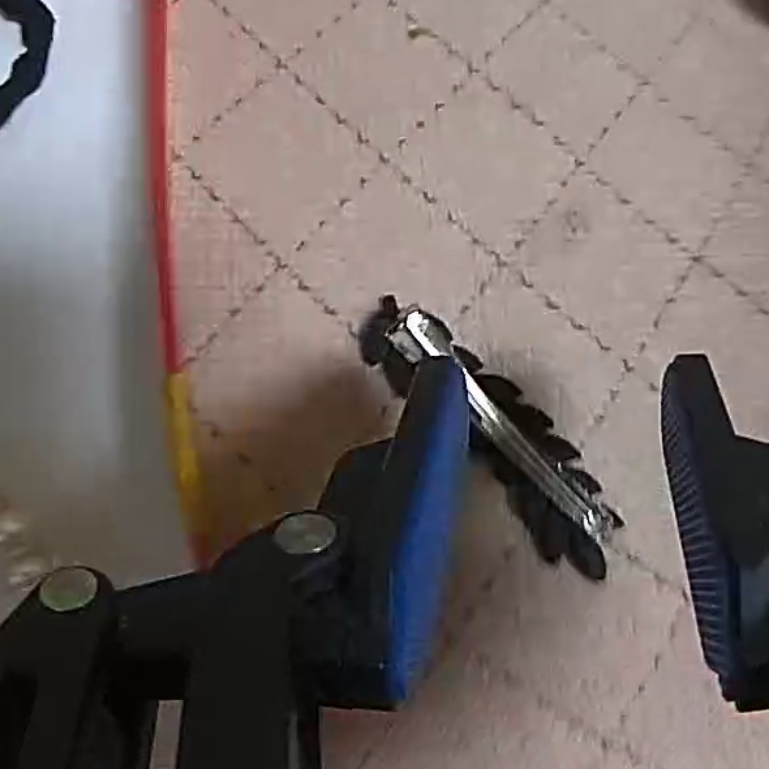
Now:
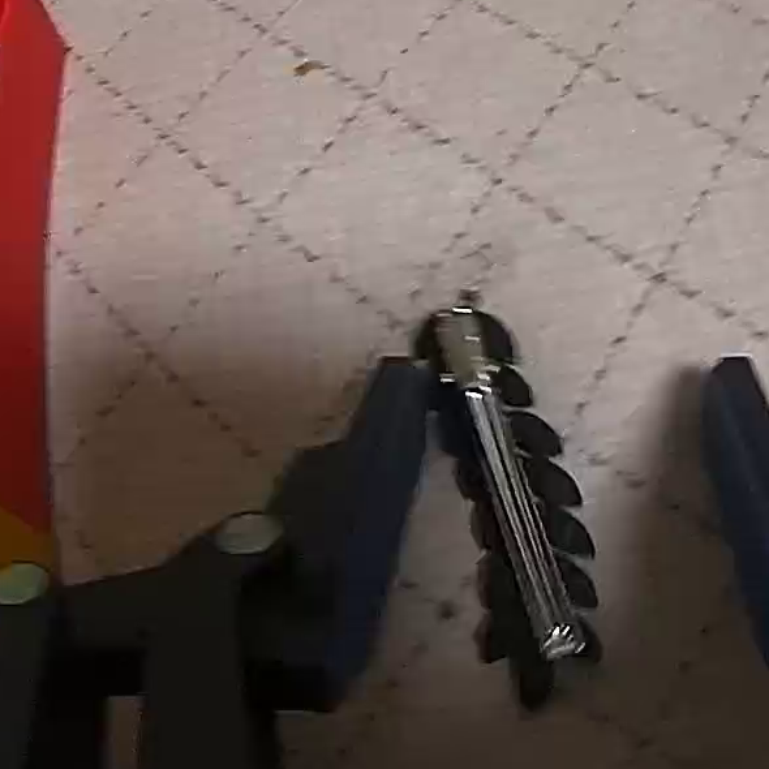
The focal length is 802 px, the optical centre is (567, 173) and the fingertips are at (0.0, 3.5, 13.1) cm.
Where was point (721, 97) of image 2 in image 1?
[741, 129]
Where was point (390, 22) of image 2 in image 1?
[488, 10]
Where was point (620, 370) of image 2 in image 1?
[670, 323]
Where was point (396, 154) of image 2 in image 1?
[499, 124]
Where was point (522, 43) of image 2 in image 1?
[594, 54]
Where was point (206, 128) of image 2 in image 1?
[323, 66]
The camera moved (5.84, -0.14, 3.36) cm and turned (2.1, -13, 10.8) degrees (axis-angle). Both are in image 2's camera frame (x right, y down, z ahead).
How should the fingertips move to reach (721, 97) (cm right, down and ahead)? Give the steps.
Same point in image 1: (741, 129)
Lens distortion: small
Corrected for the turn = (741, 129) rotated by (-2.1, 13, -10.8) degrees = (934, 104)
Shift in x = 934 − 721 = 213 px
Pixels from centre = 934 − 567 = 367 px
Depth = (focal length × move right − pixels from centre × move ahead) ÷ shift = (802 × 5.84 − 367 × 3.36) ÷ 213 = (4683.68 − 1233.12) ÷ 213 = 3450.56 ÷ 213 = 16.2 cm
Right of the camera = (x − centre x) × depth ÷ focal length = (721 − 567) × 16.2 ÷ 802 = 3.1 cm
Down from the camera = (y − centre y) × depth ÷ focal length = (97 − 173) × 16.2 ÷ 802 = -1.5 cm
From the fingertips = (right, down, depth) − fingertips = (3.1, -1.5, 16.2) − (0.0, 3.5, 13.1) = (3.1, -5.0, 3.1) cm
Between the fingers? no
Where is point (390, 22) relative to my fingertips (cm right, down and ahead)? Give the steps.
Same point in image 1: (488, 10)
Lens distortion: small
Corrected for the turn = (488, 10) rotated by (-2.1, 13, -10.8) degrees = (643, 41)
Shift in x = 643 − 390 = 253 px
Pixels from centre = 643 − 567 = 76 px
Depth = (focal length × move right − pixels from centre × move ahead) ÷ shift = (802 × 5.84 − 76 × 3.36) ÷ 253 = (4683.68 − 255.36) ÷ 253 = 4428.32 ÷ 253 = 17.5 cm
Right of the camera ≈ -4.0 cm
Down from the camera ≈ -3.4 cm
From the fingertips = (right, down, depth) − fingertips = (-4.0, -3.4, 17.5) − (0.0, 3.5, 13.1) = (-4.0, -6.9, 4.4) cm
Between the fingers? no
